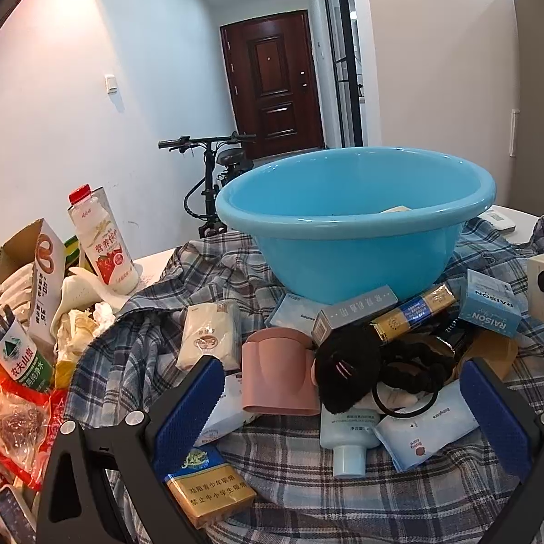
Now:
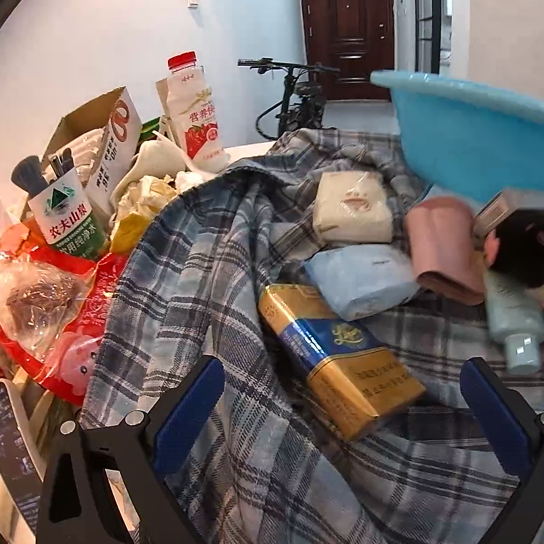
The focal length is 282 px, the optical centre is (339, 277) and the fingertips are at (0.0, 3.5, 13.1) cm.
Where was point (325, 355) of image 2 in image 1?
[171, 477]
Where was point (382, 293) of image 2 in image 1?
[217, 425]
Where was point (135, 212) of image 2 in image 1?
[64, 358]
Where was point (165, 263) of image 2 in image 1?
[91, 400]
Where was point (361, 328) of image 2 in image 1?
[210, 449]
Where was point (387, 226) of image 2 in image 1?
[230, 358]
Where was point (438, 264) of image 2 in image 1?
[258, 397]
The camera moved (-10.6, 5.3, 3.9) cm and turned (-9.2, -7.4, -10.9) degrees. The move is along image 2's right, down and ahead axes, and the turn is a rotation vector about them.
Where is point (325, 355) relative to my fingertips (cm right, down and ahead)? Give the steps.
Same point in image 1: (171, 477)
Lens distortion: too large to triangulate
Depth ~ 11.6 cm
Right of the camera = (x - centre x) * depth / focal length = (325 - 339) * 11.6 / 282 = -0.6 cm
Down from the camera = (y - centre y) * depth / focal length = (355 - 277) * 11.6 / 282 = 3.2 cm
From the fingertips = (right, down, depth) - fingertips = (-0.6, 3.2, 11.6) - (0.0, 3.5, 13.1) = (-0.6, -0.3, -1.5) cm
Is that point where the fingertips would close? yes
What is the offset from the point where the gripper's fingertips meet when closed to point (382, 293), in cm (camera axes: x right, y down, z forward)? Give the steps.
Same point in image 1: (217, 425)
Lens distortion: too large to triangulate
Depth ~ 15.6 cm
Right of the camera = (x - centre x) * depth / focal length = (382 - 339) * 15.6 / 282 = 2.4 cm
Down from the camera = (y - centre y) * depth / focal length = (293 - 277) * 15.6 / 282 = 0.9 cm
From the fingertips = (right, down, depth) - fingertips = (2.4, 0.9, 15.6) - (0.0, 3.5, 13.1) = (2.4, -2.6, 2.5) cm
Is that point where the fingertips would close? no
